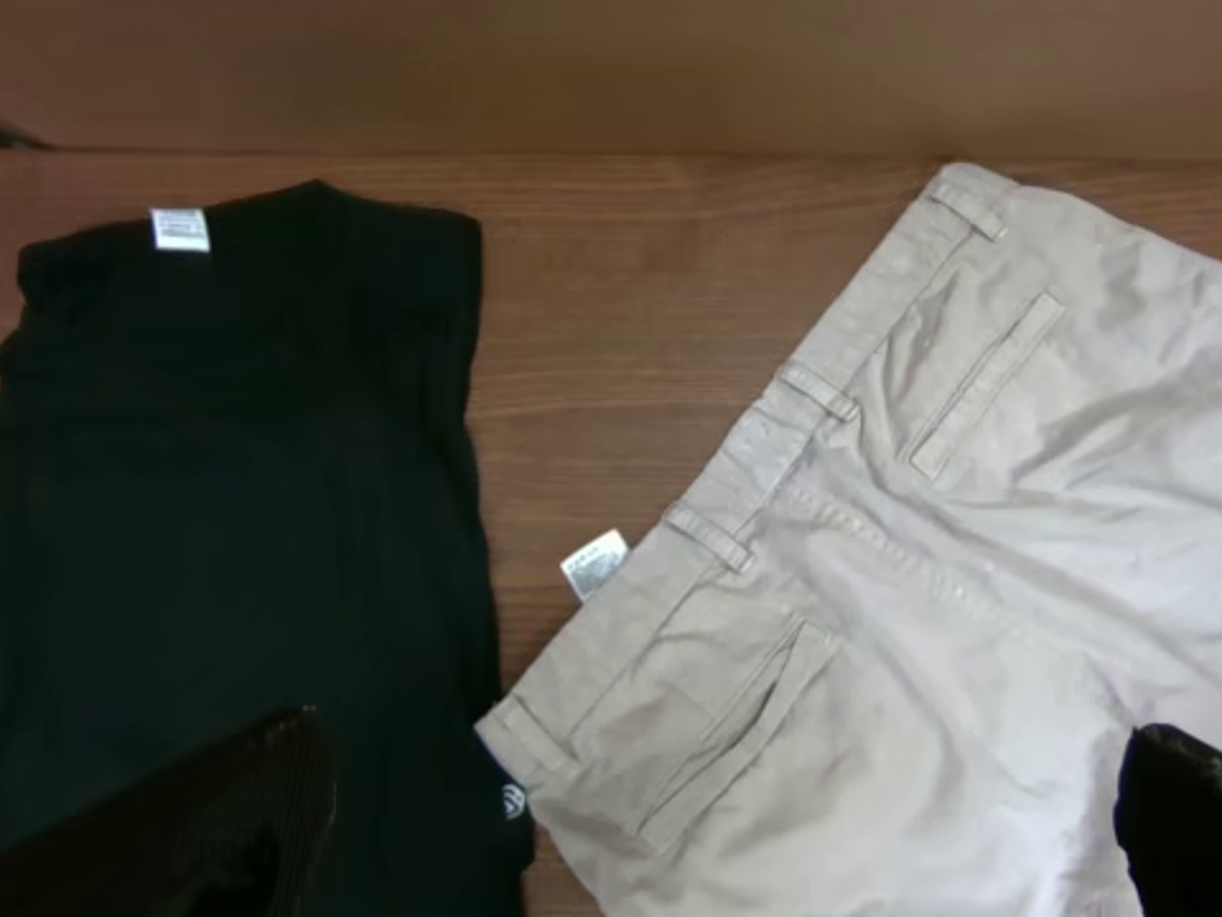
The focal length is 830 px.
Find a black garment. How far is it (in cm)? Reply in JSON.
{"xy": [210, 569], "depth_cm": 43.3}
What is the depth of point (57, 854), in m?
0.060
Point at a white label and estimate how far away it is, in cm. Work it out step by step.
Location: (589, 564)
Edges: (570, 582), (623, 543)
Size in pixels = sqrt((623 - 570)**2 + (582 - 543)**2) = 66 px
True size ~ 3.7 cm
Depth = focal length * true size / size in pixels = 830 * 3.7 / 66 = 46.5 cm
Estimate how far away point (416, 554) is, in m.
0.441
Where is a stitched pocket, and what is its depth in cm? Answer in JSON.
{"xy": [996, 368], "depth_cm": 49.1}
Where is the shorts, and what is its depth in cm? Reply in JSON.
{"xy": [1075, 513], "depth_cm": 47.0}
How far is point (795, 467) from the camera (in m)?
0.477
